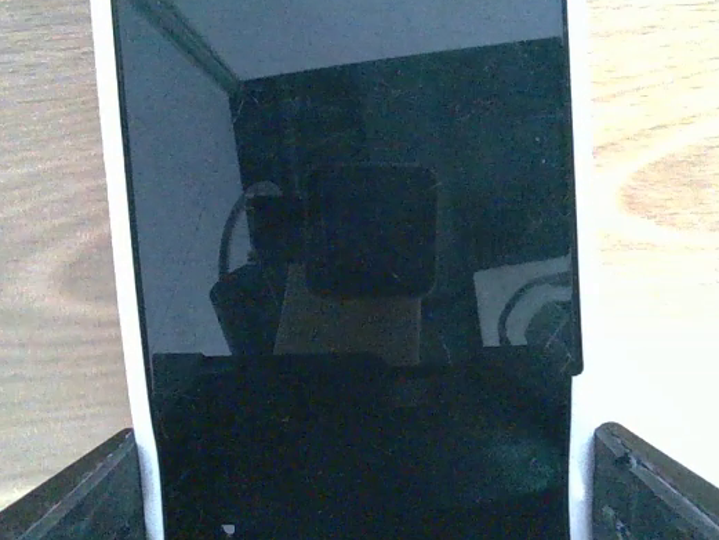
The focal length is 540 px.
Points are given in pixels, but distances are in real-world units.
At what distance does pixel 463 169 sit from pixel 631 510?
55 millimetres

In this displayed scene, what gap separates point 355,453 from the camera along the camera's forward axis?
0.277 feet

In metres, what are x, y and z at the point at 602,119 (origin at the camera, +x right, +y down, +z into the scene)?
(0.052, -0.032, 0.114)

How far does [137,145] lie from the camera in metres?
0.08

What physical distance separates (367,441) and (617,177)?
0.08 meters

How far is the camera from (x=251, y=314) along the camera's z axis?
84 mm

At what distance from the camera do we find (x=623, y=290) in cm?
11.8

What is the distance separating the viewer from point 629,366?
0.394ft

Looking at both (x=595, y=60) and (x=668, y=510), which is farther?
(x=595, y=60)

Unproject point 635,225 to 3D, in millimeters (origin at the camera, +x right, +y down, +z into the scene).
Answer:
(61, -10, 117)

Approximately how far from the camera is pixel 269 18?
0.08m

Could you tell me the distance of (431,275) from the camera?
8.4 cm

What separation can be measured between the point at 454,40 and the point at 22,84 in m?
0.08

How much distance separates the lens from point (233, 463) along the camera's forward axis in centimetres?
7.8

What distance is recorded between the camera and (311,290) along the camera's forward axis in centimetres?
8.4

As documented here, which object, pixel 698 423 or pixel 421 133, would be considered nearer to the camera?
pixel 421 133

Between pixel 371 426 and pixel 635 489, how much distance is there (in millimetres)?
38

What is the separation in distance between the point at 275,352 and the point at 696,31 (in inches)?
4.40

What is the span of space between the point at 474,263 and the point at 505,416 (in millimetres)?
25

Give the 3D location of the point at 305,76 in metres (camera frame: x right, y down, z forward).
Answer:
(-0.008, -0.030, 0.083)

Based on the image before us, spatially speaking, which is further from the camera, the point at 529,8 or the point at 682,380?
the point at 682,380
